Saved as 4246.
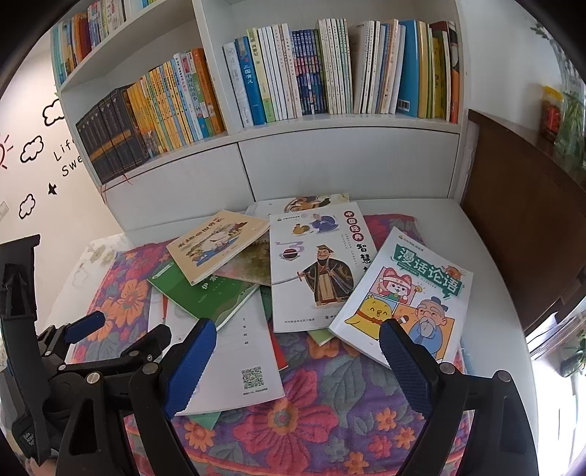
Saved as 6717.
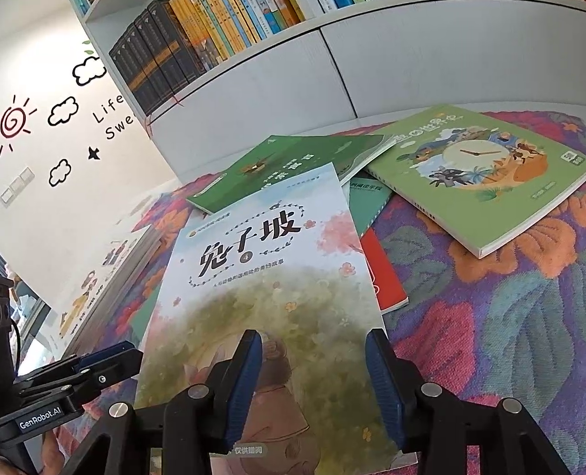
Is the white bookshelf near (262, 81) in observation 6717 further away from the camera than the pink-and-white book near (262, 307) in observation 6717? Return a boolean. True
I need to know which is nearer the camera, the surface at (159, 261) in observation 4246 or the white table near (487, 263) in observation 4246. Checking the surface at (159, 261) in observation 4246 against the white table near (487, 263) in observation 4246, the one with less depth is the white table near (487, 263) in observation 4246.
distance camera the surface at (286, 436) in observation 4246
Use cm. The camera is separated from the surface at (286, 436) in observation 4246 by 20.1 cm.
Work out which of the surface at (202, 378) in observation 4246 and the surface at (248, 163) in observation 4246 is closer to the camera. Looking at the surface at (202, 378) in observation 4246 and the surface at (248, 163) in observation 4246, the camera sits closer to the surface at (202, 378) in observation 4246.
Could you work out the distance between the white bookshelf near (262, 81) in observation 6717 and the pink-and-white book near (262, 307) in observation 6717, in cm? Between the white bookshelf near (262, 81) in observation 6717 and the pink-and-white book near (262, 307) in observation 6717, the distance is 43.6 cm.
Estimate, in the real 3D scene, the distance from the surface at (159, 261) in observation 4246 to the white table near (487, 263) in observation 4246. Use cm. From the surface at (159, 261) in observation 4246 to the white table near (487, 263) in observation 4246 it is 68.5 cm.
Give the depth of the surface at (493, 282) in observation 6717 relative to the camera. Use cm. The camera is separated from the surface at (493, 282) in observation 6717 by 11.7 cm.
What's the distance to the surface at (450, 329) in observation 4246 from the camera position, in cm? From where the picture was taken, the surface at (450, 329) in observation 4246 is about 24.7 cm away.
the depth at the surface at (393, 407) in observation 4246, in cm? The camera sees the surface at (393, 407) in observation 4246 at a depth of 20.3 cm.
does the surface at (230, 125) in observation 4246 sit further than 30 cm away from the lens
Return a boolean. True
